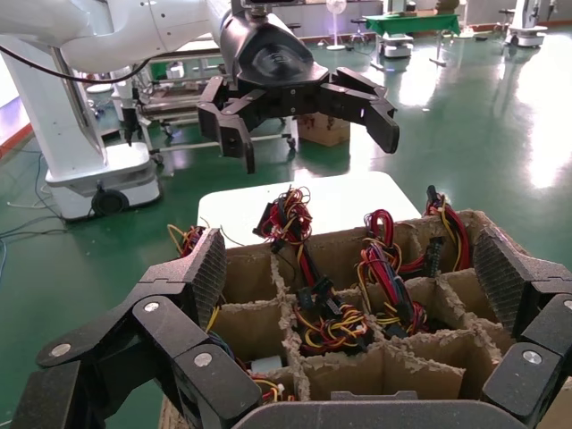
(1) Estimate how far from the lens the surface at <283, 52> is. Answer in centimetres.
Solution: ~34.2 centimetres
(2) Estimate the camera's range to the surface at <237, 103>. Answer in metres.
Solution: ~0.306 metres
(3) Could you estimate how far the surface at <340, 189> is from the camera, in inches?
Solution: ~46.1 inches
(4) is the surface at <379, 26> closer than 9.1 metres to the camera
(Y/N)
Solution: Y
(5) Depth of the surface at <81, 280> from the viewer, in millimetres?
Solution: ~2083 millimetres
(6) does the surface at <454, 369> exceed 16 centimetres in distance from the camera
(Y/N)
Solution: Y
